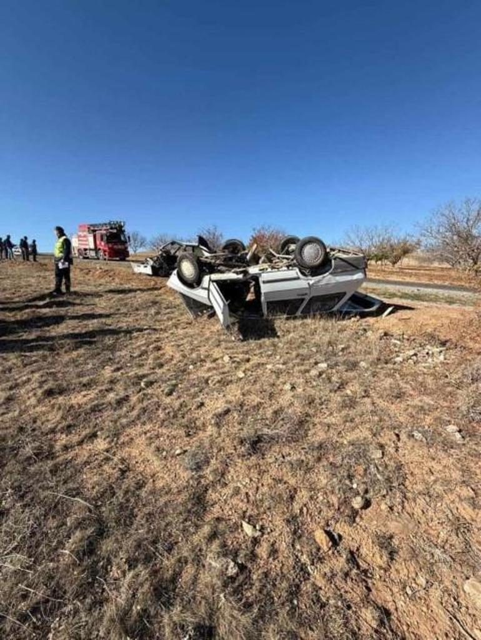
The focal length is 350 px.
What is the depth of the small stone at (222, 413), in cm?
314.8
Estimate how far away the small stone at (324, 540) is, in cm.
186.3
